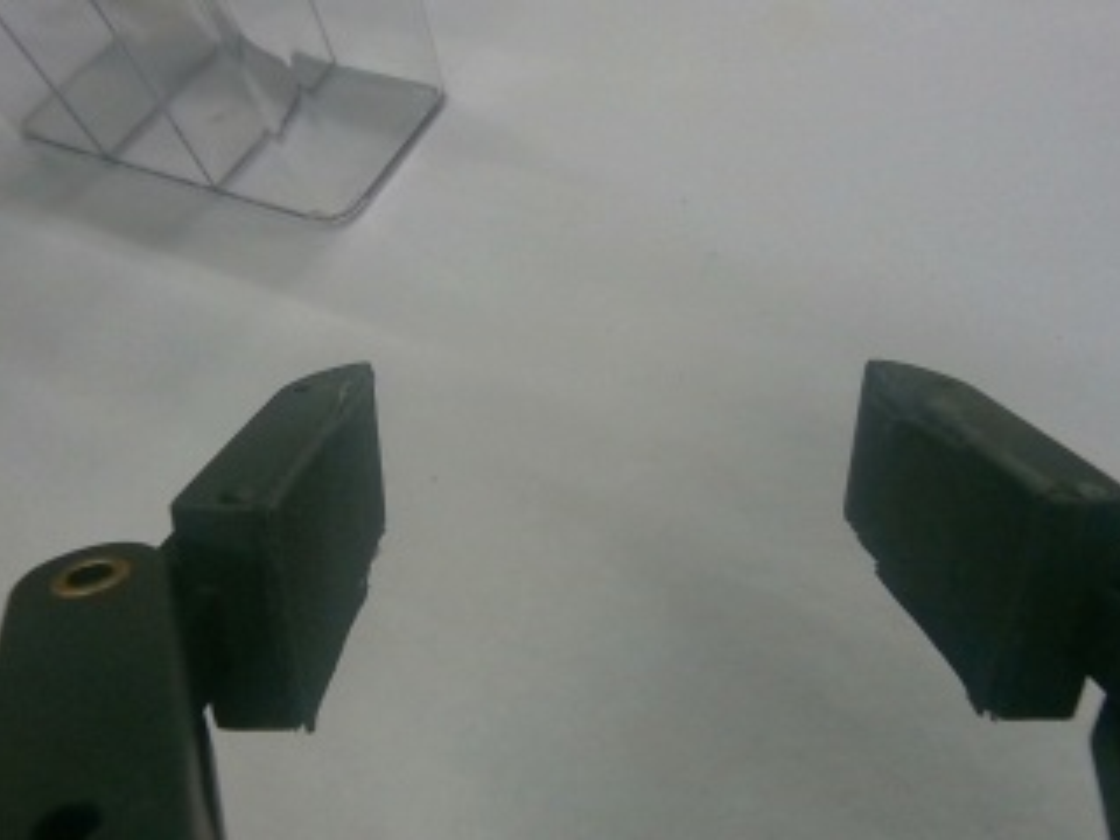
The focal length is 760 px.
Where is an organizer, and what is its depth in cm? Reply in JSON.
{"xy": [267, 99], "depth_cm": 16.6}
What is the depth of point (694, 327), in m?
0.169
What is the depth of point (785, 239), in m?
0.180
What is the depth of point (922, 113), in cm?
19.7
